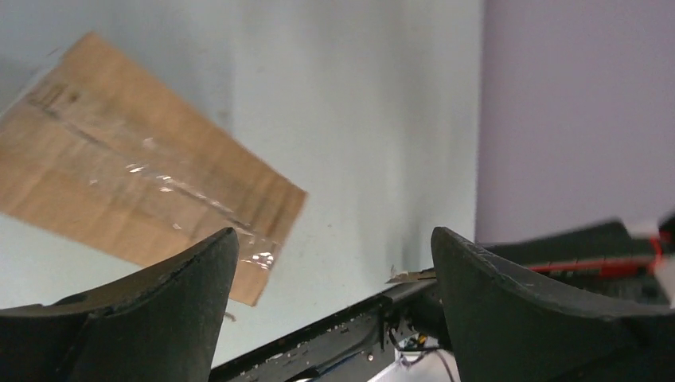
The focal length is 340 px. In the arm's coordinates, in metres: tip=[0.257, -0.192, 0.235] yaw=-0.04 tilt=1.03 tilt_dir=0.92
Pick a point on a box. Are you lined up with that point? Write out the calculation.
Box: at (127, 175)
Spot straight below the gripper: (221, 206)
Gap right in the picture: about -0.053 m
Gap up in the picture: about 0.023 m
Picture right, in the arm's axes = (cos(yaw), sin(yaw)) = (cos(-0.04), sin(-0.04)) = (0.999, -0.040)
Picture up, in the arm's axes = (-sin(yaw), cos(yaw)) = (0.040, 0.999)
Move = gap right * picture right + gap up * picture up = -0.053 * (0.999, -0.040) + 0.023 * (0.040, 0.999) = (-0.052, 0.025) m
Goal = tip + move = (0.257, -0.192) + (-0.052, 0.025) = (0.205, -0.167) m
Length of the move = sqrt((-0.052)^2 + 0.025^2) = 0.058 m
Lined up (within 0.02 m)? 0.058 >= 0.02, so no
